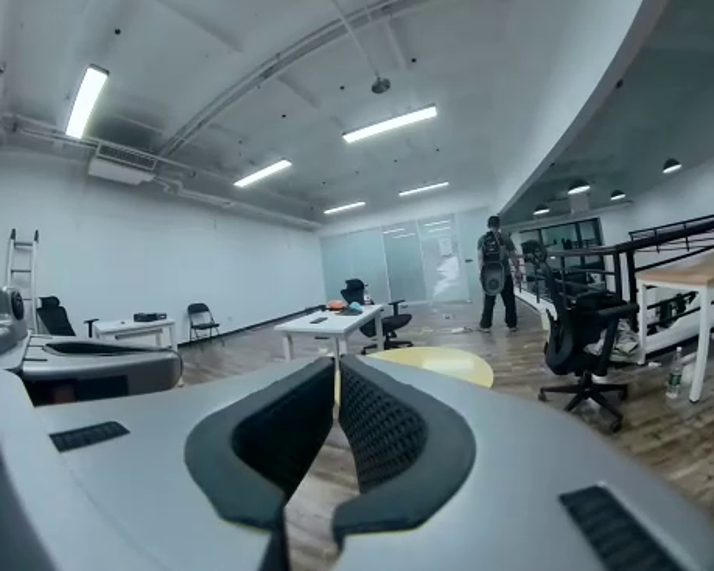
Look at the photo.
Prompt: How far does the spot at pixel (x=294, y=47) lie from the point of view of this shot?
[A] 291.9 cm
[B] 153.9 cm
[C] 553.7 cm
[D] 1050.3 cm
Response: B

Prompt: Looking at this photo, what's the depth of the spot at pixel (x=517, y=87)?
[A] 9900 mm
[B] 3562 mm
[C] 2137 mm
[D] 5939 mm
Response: C

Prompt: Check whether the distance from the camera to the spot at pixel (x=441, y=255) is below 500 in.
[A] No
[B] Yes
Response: B

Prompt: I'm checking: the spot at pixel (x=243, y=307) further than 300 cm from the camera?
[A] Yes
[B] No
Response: A

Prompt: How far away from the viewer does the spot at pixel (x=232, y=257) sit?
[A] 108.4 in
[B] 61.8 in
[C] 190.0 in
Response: C

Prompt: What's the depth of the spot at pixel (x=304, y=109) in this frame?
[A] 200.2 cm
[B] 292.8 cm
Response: B

